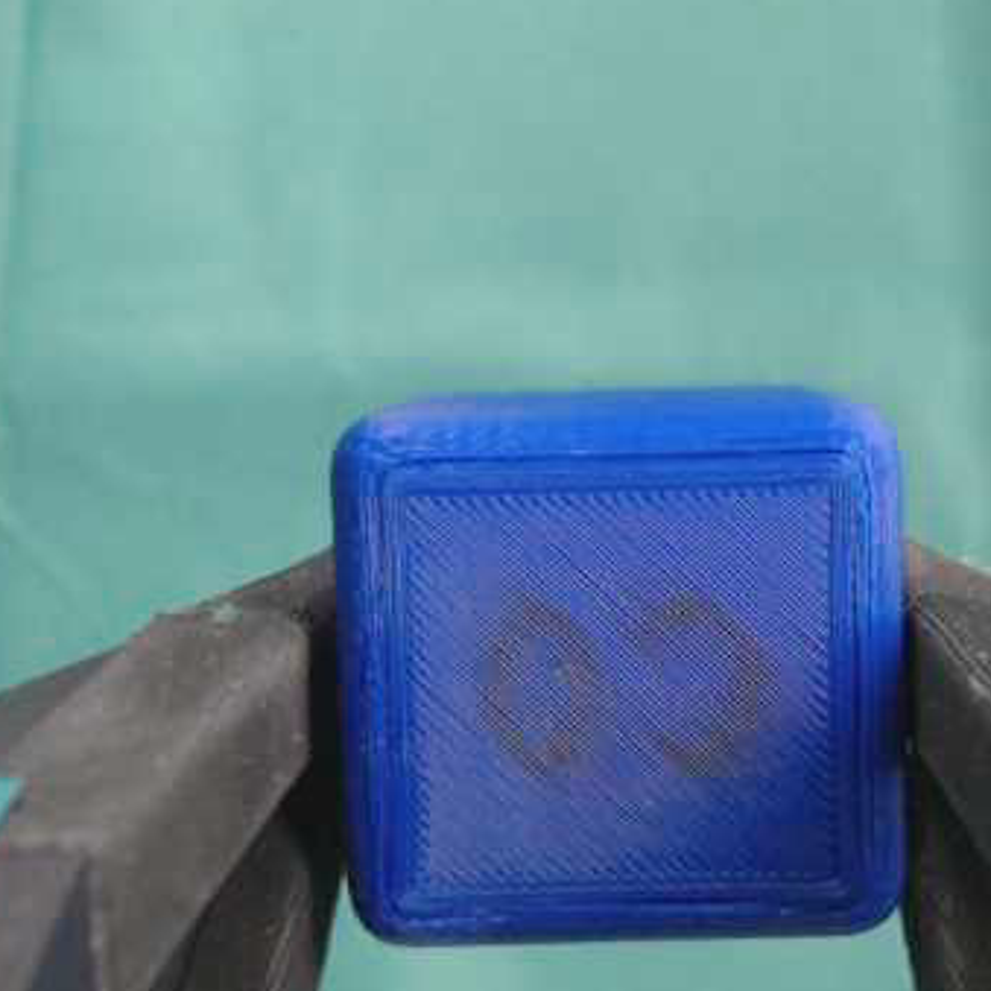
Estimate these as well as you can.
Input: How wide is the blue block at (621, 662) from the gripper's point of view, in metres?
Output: About 0.043 m.
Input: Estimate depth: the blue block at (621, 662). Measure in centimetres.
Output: 14.2 cm, roughly.
